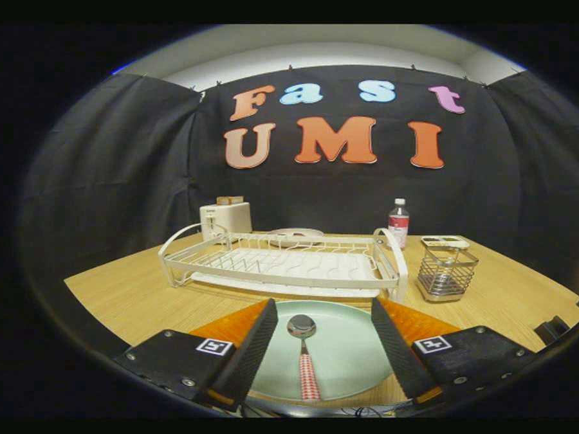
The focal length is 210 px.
(1) Looking at this photo, is the white toaster at (225, 218) farther from the camera than the small bottle at (398, 222)? (yes/no)
Solution: Yes
(2) I'd like the distance from the camera to the spoon at (304, 356). (Unit: cm) Roughly is fine. Number only.
Solution: 17
(3) How far into the scene is the small tray at (444, 242), counting from the camera? (Unit: cm) Roughly is fine. Number only.
Solution: 58
(4) How far from the camera would you say the pale green plate at (343, 350) is? (Unit: cm) Roughly is fine. Number only.
Solution: 19
(5) i need the depth for the spot at pixel (372, 272)
(Unit: cm) Roughly is fine. Number only.
Solution: 42
(6) Find the distance between the white dish rack at (285, 263) and the camera. (Unit: cm) Roughly is fine. Number only.
Solution: 51
(7) What distance separates the spot at pixel (230, 229) from the camera? (Unit: cm) Roughly is fine. Number only.
Solution: 70
